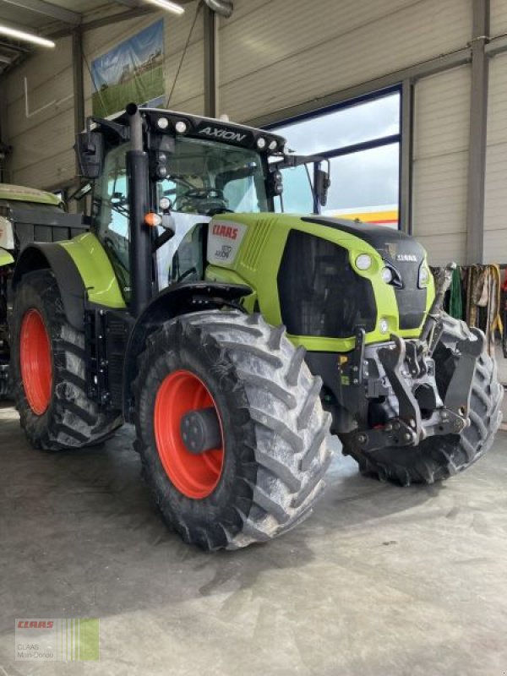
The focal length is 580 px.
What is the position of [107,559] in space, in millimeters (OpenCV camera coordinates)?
(-667, 1014, 2664)

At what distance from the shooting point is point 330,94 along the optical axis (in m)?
7.29

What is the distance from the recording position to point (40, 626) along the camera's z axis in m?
2.14

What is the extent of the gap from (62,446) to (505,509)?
297 cm

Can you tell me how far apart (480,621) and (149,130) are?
294 cm

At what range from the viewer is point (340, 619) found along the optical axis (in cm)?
220

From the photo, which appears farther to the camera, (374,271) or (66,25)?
(66,25)

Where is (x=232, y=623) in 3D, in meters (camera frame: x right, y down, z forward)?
(-0.08, 1.06, 2.17)

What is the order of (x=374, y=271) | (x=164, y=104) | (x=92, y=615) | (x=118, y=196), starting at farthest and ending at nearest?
1. (x=164, y=104)
2. (x=118, y=196)
3. (x=374, y=271)
4. (x=92, y=615)

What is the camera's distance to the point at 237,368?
98.1 inches

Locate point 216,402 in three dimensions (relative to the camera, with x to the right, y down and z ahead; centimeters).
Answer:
(-16, 29, 259)

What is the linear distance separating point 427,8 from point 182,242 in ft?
15.1

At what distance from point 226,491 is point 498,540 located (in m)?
1.45

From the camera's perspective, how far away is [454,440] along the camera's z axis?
11.0 feet

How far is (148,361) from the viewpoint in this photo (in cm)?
298

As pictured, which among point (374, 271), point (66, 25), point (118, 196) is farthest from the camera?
point (66, 25)

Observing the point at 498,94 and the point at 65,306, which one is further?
the point at 498,94

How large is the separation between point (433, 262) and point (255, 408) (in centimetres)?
463

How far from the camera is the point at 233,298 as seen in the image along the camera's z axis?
3199mm

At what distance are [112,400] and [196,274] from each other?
0.96 metres

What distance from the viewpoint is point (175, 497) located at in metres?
2.83

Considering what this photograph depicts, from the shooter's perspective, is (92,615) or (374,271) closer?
(92,615)

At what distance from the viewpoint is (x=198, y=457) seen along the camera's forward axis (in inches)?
118
